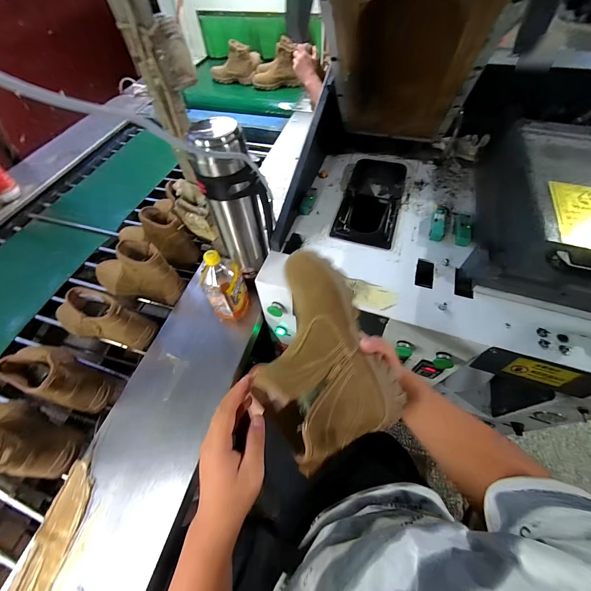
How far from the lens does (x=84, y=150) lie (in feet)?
4.525

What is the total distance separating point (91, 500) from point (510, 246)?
0.971 metres

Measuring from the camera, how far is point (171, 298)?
78.6 cm

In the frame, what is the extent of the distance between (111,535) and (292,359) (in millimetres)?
520

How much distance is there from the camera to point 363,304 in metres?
0.564

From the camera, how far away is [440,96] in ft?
1.953

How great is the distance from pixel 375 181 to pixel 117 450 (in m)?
0.926

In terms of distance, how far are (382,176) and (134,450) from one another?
923 mm

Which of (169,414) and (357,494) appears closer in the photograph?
(357,494)

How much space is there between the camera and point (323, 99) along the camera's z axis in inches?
28.47

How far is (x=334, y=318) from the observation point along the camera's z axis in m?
0.371

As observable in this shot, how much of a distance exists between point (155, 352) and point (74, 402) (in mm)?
181

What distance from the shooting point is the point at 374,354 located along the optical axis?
1.214ft

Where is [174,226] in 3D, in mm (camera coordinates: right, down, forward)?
(-344, -195, 769)

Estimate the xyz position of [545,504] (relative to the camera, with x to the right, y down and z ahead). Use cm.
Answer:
(21.6, 18.1, 23.0)

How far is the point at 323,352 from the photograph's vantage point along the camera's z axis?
0.343m

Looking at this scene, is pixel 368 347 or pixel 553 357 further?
pixel 553 357

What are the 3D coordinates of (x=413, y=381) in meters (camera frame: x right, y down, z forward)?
(0.177, 0.130, 0.400)

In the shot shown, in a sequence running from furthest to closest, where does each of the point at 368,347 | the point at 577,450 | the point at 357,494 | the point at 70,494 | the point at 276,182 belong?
the point at 577,450, the point at 276,182, the point at 70,494, the point at 357,494, the point at 368,347

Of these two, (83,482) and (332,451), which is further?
(83,482)

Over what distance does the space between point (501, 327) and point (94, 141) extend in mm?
1899

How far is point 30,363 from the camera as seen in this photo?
581 mm

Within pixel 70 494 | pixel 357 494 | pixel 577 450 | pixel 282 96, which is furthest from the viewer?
pixel 282 96
